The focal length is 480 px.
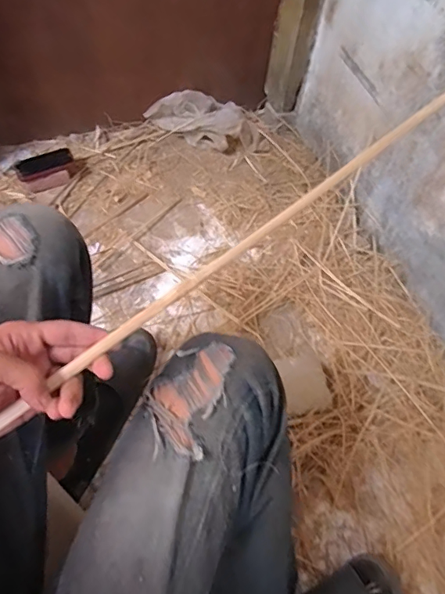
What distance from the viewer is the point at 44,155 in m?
1.146

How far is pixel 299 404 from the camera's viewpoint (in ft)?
2.885

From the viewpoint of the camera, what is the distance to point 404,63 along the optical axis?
2.846ft

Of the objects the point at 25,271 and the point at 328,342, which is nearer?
the point at 25,271

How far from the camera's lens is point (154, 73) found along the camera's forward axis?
1.252 meters

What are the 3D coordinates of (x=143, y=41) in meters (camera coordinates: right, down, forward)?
(-0.201, -0.647, 1.165)

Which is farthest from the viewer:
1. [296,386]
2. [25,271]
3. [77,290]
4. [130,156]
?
[130,156]

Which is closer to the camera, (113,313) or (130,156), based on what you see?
(113,313)

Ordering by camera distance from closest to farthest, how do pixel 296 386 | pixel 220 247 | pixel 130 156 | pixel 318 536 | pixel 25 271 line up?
pixel 25 271 → pixel 318 536 → pixel 296 386 → pixel 220 247 → pixel 130 156

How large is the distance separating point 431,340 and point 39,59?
1.111 m

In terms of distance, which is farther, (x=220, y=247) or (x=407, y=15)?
(x=220, y=247)

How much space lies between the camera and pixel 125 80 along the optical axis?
123.7cm

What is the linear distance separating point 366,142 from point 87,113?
0.751 metres

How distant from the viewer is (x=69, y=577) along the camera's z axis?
1.322ft

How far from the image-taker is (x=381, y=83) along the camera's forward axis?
94.5cm

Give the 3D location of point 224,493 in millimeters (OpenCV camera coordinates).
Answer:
(1, 171, 435)

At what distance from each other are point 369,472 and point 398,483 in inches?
2.50

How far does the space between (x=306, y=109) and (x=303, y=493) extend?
0.942 m

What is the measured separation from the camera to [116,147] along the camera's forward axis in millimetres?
1236

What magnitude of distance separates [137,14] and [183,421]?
1044 mm

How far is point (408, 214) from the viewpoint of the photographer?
970 millimetres

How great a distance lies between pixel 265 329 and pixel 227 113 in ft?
1.953

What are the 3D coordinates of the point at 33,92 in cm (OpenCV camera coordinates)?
(-49.0, -52.9, 120.3)
